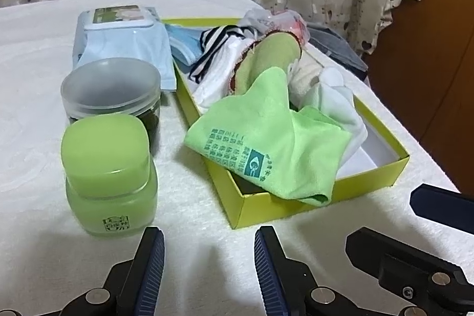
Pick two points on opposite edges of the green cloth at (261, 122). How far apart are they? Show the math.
Real size ≈ 8.9 cm
Opposite edges: (220, 99), (338, 166)
Apparent size = √((338 − 220)² + (166 − 99)²) = 136 px
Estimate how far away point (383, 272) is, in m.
0.100
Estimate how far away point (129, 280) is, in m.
0.086
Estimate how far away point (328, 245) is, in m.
0.191
